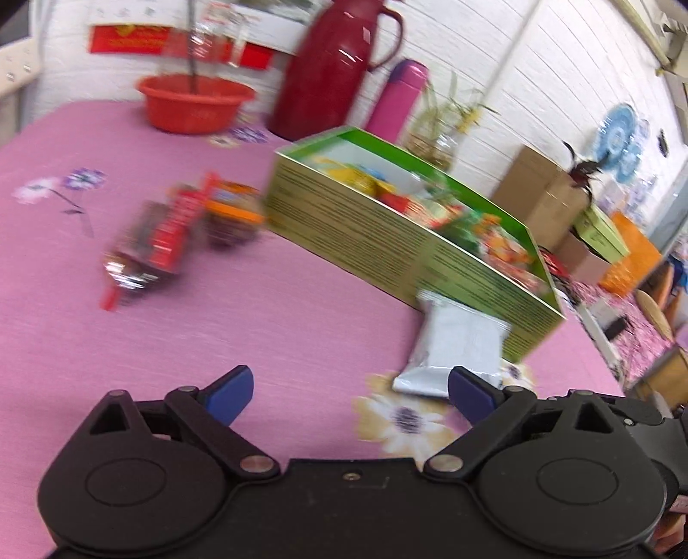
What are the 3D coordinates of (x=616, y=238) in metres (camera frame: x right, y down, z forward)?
(0.896, -0.187, 0.797)

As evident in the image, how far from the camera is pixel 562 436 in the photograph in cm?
6.0

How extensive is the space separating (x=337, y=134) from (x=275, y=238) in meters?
0.17

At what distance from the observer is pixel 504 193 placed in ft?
2.64

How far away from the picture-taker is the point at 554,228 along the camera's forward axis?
2.657 feet

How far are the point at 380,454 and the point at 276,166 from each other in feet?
0.71

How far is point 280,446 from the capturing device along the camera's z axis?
0.485 ft

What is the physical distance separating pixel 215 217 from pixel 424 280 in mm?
164

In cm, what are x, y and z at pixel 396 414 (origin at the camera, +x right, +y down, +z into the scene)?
(2.8, 7.6, 19.0)

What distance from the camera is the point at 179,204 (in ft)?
0.50

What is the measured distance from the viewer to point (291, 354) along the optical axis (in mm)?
192

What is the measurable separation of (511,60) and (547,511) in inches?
32.87

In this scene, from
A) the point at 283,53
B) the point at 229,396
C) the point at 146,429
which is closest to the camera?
the point at 146,429

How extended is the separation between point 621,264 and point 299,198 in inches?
51.91

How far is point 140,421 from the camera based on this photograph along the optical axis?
6.8cm

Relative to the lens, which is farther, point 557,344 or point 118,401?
point 557,344

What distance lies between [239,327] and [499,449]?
16.4cm

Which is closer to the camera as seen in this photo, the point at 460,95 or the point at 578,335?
the point at 578,335

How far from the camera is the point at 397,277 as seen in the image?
25.9 cm

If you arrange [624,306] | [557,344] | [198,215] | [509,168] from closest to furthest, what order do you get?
[198,215], [557,344], [509,168], [624,306]

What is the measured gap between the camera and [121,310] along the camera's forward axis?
15.8 cm

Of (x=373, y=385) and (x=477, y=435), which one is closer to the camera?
(x=477, y=435)

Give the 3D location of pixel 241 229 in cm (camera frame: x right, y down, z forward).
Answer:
(-7.3, -4.3, 20.0)
